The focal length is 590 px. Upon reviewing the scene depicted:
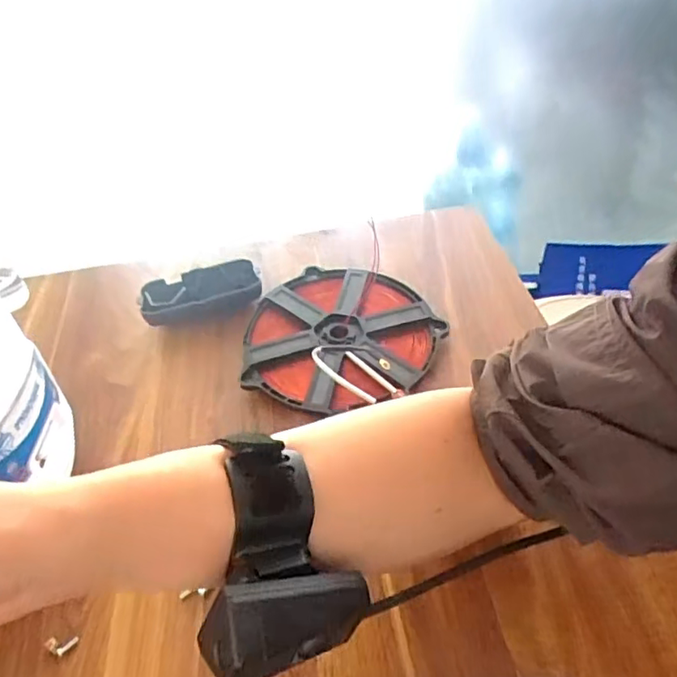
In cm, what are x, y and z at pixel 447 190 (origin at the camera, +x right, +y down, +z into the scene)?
(27.3, -37.1, 147.4)

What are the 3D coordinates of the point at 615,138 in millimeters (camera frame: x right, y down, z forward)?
(599, -432, 1273)

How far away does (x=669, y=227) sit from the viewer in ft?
4.878

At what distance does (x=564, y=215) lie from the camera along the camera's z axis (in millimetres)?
1476

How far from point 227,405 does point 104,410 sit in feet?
0.343

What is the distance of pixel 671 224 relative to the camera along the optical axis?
147.7 centimetres

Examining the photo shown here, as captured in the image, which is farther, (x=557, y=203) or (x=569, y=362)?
(x=557, y=203)

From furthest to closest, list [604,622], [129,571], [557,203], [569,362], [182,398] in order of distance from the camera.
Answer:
[557,203] > [182,398] > [604,622] > [569,362] > [129,571]

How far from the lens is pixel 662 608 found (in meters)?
0.320

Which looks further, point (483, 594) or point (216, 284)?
point (216, 284)

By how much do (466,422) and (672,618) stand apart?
0.155 metres

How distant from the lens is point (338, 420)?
299 mm

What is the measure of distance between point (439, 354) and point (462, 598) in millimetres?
199

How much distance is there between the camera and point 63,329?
60.4cm

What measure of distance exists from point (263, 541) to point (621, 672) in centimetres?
20.3

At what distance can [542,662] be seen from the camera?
30.8 centimetres

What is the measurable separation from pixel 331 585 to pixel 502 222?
1.350 m

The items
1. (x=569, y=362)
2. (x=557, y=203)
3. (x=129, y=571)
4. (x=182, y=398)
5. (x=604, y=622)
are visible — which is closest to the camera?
(x=129, y=571)

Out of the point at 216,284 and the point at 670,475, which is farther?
the point at 216,284

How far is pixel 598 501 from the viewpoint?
0.258 m

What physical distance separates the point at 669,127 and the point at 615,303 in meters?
1.249

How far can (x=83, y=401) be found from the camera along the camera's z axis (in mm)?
514

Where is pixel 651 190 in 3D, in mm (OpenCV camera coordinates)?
(756, -357, 1418)
